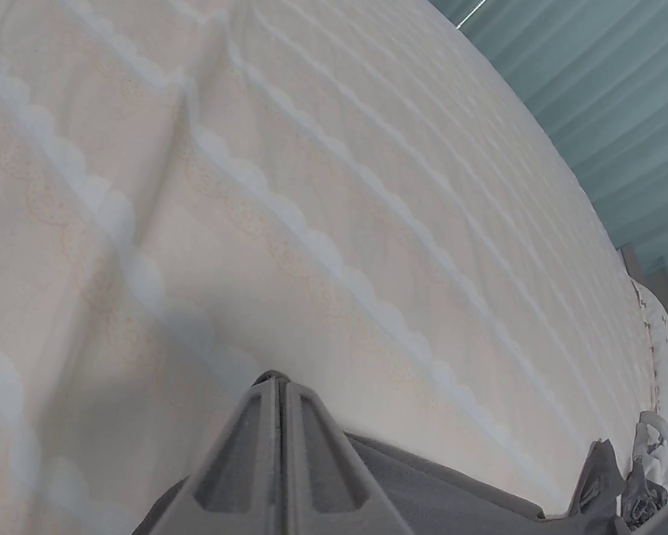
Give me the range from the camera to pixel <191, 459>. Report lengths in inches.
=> 4.1 inches
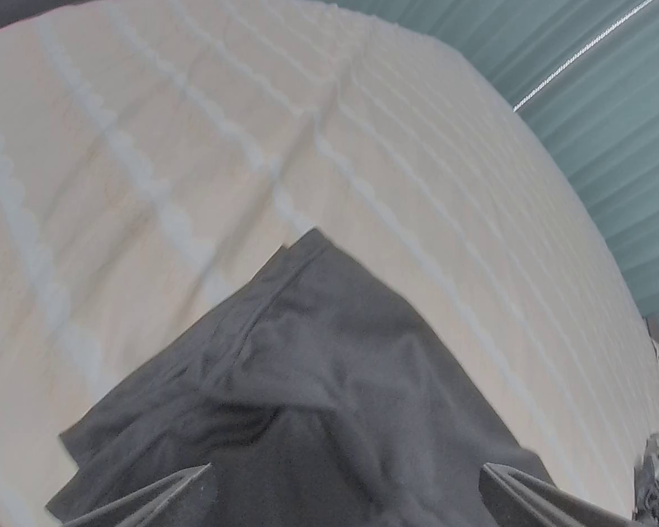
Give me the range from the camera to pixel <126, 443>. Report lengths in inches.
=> 3.4 inches
